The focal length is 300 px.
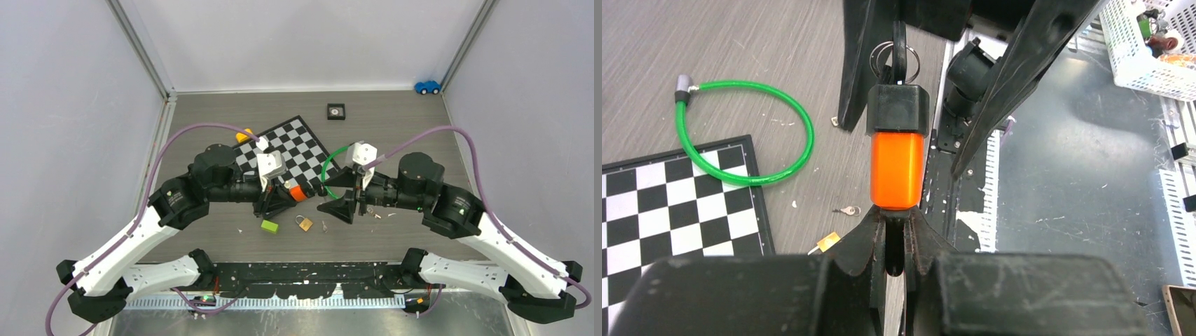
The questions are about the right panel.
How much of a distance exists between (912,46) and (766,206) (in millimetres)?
430

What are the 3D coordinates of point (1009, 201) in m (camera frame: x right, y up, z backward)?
(0.190, -0.057, -0.520)

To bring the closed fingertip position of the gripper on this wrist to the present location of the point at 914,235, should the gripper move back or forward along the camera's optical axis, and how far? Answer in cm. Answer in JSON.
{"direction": "back", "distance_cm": 5.4}

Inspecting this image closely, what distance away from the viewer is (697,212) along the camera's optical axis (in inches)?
16.47

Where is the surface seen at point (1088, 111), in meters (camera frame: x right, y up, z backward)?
(0.400, 0.122, -0.634)

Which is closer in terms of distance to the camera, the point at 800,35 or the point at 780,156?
the point at 780,156

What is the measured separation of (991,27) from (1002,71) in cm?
5.8

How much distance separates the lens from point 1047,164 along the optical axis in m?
0.563

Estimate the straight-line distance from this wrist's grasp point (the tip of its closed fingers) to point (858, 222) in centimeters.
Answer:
33.2

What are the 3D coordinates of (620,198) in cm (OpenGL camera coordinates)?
(-38.1, -4.1, -41.0)

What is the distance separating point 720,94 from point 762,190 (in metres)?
0.207

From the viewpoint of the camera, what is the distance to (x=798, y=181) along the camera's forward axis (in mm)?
480

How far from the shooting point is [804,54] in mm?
582

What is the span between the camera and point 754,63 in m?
0.555

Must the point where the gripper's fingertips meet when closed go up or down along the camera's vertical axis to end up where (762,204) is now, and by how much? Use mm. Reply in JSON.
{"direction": "down", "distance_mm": 33}

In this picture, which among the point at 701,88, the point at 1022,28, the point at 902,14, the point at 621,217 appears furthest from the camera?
the point at 701,88

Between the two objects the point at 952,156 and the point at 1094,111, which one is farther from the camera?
the point at 1094,111

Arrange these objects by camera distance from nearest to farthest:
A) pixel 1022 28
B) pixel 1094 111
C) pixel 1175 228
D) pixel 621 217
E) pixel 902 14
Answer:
pixel 1022 28 < pixel 902 14 < pixel 621 217 < pixel 1175 228 < pixel 1094 111

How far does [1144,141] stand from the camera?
624 mm

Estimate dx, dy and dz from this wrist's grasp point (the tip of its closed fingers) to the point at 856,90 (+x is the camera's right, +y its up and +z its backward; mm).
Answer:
(-17, 56, 3)

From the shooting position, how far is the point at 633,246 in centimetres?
38.9

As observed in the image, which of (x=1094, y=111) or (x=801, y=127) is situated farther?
(x=1094, y=111)

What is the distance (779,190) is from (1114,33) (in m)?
0.787

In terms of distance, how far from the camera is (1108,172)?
0.577 metres

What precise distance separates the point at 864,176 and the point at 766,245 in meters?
0.178

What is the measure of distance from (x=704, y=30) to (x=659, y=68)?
0.111 meters

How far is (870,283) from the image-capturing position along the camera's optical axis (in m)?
0.071
